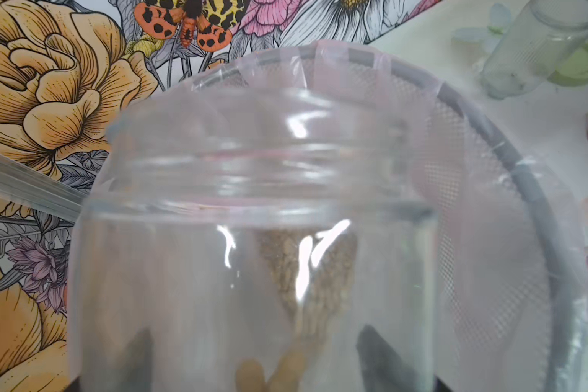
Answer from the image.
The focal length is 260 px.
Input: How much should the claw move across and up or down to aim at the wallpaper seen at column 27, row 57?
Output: 26.8 cm left, 9.1 cm up.
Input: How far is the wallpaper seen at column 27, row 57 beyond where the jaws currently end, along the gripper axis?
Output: Roughly 27.4 cm.
